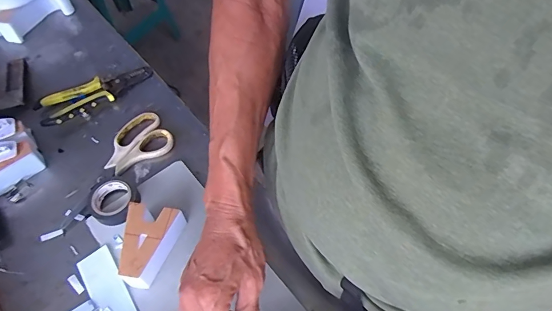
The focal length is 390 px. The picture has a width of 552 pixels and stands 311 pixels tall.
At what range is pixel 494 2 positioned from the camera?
17.7cm

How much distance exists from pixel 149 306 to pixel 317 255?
20.4 centimetres

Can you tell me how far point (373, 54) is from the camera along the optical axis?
0.253 meters

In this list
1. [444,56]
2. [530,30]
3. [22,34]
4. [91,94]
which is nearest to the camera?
[530,30]

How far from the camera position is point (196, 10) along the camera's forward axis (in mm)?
1778

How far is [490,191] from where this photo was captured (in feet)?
0.746

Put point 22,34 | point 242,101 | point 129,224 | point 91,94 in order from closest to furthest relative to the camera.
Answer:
point 242,101 → point 129,224 → point 91,94 → point 22,34

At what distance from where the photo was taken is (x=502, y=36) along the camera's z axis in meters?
0.182

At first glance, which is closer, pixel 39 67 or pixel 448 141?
pixel 448 141

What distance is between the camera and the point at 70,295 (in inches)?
17.50

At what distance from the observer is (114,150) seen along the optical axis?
53.6 centimetres

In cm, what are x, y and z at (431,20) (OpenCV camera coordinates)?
(8.1, -7.0, 20.4)

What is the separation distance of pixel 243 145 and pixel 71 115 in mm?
324

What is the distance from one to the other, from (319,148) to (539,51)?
0.484 feet

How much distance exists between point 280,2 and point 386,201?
0.247 meters

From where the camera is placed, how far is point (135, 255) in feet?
1.371

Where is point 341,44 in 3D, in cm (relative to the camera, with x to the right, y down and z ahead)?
(4.5, -7.7, 27.2)

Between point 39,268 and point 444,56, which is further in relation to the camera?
point 39,268

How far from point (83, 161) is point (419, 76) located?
1.550 ft

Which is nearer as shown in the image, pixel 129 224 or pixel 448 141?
pixel 448 141

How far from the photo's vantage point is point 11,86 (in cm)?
59.3

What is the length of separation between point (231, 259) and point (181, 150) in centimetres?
24.0

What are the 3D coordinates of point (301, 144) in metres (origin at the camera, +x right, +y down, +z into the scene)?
(0.020, -0.009, 0.309)
